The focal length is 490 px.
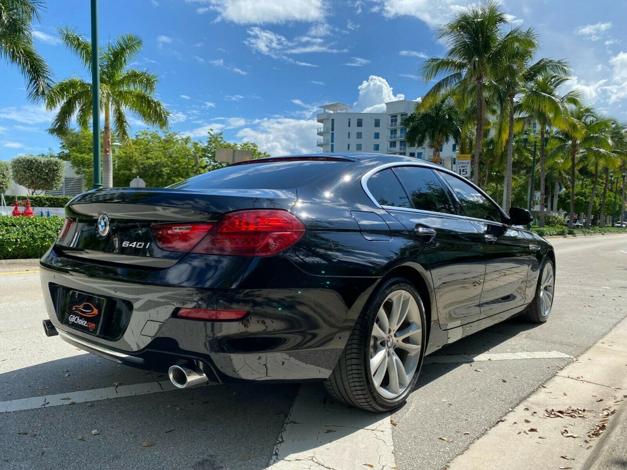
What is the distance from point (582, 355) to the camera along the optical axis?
4121mm

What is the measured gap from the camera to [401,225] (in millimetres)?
2910

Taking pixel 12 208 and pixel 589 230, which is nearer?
pixel 12 208

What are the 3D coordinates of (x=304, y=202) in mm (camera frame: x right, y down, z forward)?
(-46, -167, 2516)

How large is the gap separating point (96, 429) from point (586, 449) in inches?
100

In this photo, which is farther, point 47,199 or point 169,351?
point 47,199

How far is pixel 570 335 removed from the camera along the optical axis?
483cm

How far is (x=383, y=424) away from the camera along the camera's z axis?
2.73m

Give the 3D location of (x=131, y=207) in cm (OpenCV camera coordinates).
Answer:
(-93, -14, 249)

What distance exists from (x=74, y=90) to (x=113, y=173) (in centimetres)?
2424

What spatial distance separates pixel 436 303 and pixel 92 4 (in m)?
11.6

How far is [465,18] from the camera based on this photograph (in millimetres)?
22656

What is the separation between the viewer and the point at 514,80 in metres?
24.8

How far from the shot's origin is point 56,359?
145 inches

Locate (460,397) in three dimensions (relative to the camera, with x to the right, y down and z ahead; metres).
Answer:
(0.95, 1.04, 3.14)

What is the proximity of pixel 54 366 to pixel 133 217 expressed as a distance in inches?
69.8

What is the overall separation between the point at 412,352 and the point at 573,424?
98 cm

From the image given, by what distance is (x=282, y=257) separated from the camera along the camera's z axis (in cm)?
226

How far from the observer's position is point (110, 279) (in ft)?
7.94

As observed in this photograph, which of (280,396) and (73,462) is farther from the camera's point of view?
(280,396)

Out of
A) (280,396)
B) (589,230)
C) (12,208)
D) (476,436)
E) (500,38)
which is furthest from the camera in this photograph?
(589,230)

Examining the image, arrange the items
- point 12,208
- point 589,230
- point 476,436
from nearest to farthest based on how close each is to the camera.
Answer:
point 476,436 < point 12,208 < point 589,230

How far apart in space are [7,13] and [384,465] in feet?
68.8
